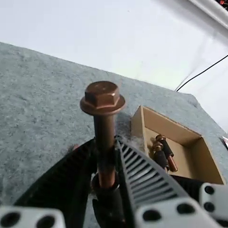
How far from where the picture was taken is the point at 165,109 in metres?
0.529

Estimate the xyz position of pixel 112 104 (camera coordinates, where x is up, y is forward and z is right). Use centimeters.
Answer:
(0.5, 10.3, -0.1)

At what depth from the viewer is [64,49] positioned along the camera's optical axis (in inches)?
19.09

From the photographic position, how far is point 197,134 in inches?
16.92

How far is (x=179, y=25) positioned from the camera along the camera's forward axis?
22.83 inches

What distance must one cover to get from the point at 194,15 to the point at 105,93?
1.931 ft

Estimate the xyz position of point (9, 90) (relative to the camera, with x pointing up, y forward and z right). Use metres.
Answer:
(0.032, 0.299, -0.145)

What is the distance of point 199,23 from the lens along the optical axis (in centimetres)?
60.5

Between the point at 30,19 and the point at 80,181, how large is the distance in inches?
15.95

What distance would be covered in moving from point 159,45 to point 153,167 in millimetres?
555

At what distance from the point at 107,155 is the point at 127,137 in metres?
0.240

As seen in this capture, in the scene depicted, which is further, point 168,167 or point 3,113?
point 168,167

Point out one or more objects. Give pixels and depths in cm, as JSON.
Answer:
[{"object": "bolt", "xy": [102, 96], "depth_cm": 9.8}]

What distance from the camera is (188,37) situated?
624 mm

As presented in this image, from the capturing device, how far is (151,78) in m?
0.679

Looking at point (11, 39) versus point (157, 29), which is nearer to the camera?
point (11, 39)

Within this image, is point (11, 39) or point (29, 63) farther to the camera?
point (11, 39)

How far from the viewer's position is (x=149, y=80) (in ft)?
2.240
